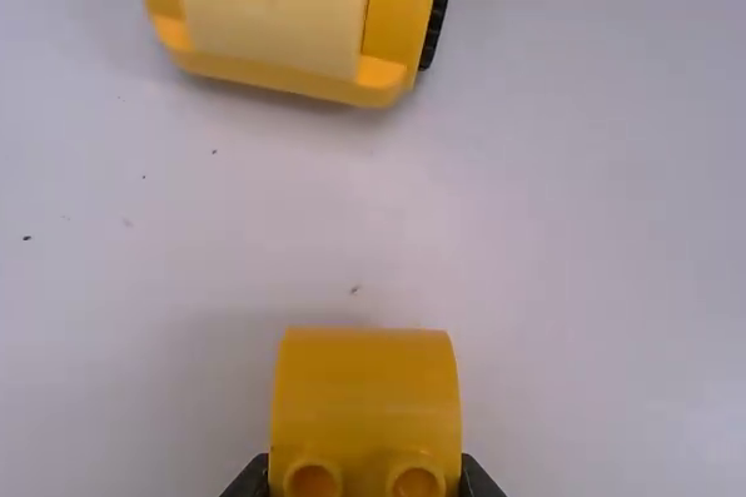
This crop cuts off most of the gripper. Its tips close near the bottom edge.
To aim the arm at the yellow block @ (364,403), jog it 0.001 m right and 0.022 m up.
